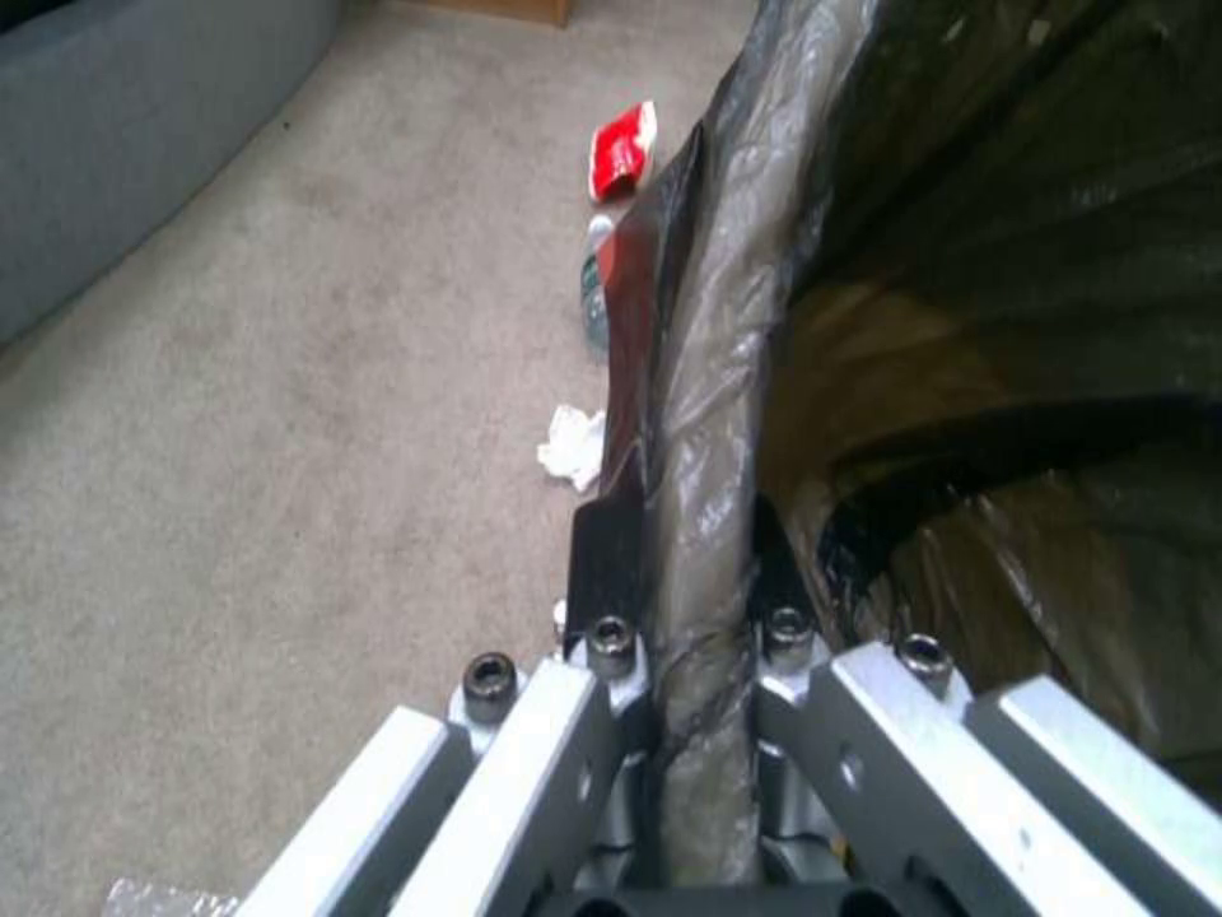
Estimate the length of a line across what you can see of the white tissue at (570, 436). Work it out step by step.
True size ~ 7.1 cm
Endpoints: (566, 480), (574, 408)
Apparent size = sqrt((574 - 566)**2 + (480 - 408)**2) = 72 px
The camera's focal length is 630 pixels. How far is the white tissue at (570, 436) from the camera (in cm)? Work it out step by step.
Depth = focal length * true size / apparent size = 630 * 7.1 / 72 = 62.1 cm
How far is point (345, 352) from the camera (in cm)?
66.8
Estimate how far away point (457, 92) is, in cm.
103.9
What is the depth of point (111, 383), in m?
0.599
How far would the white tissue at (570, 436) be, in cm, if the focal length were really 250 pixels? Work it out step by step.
Depth = focal length * true size / apparent size = 250 * 7.1 / 72 = 24.7 cm
